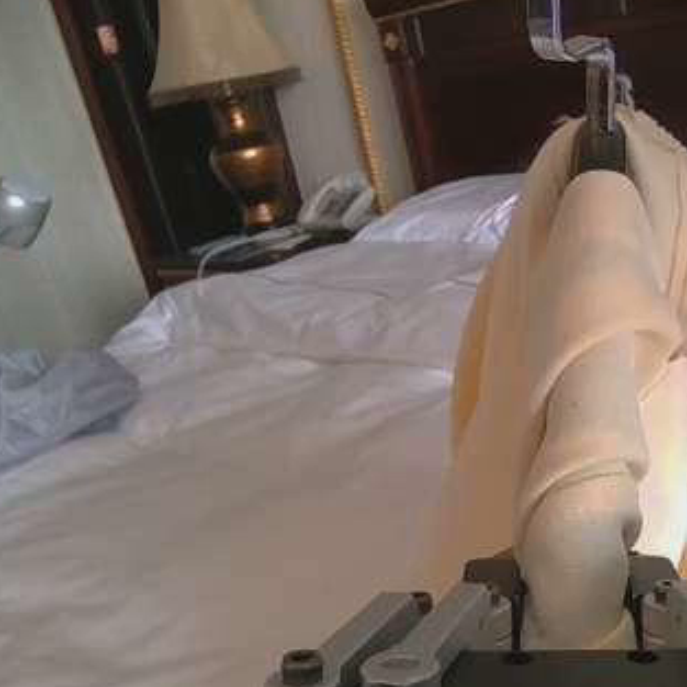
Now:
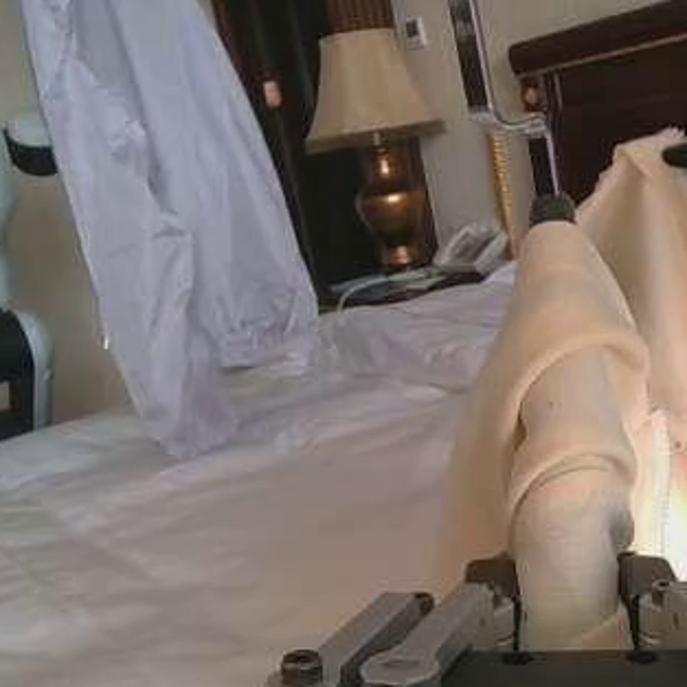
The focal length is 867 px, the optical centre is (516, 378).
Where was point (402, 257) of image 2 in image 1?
[265, 216]
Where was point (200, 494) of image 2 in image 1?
[53, 498]
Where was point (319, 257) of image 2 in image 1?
[176, 219]
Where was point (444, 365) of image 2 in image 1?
[314, 335]
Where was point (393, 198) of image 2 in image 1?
[251, 153]
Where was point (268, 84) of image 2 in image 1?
[103, 29]
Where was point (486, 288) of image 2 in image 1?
[356, 248]
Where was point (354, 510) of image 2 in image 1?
[225, 505]
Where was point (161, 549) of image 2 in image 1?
[10, 566]
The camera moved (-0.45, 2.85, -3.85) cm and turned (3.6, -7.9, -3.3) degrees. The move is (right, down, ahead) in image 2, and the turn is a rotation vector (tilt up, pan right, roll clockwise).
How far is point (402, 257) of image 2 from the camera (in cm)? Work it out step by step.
Same point in image 1: (265, 216)
Lens distortion: small
Without the rotation = (265, 216) rotated by (-3.6, 7.9, 3.3) degrees = (400, 265)
Disparity in y = 265 - 257 = 8 px, too small to triangulate
Depth ≈ 275.6 cm
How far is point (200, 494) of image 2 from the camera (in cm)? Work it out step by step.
Same point in image 1: (53, 498)
Lens distortion: small
Without the rotation = (53, 498) rotated by (-3.6, 7.9, 3.3) degrees = (186, 523)
Disparity in y = 523 - 494 = 29 px
Pixels from centre = 523 - 378 = 145 px
Depth = (focal length * move down - pixels from centre * move ahead) / disparity = (867 * 2.85 - 145 * (-3.85)) / 29 = (2470.95 - (-558.25)) / 29 = 3029.2 / 29 = 104.5 cm
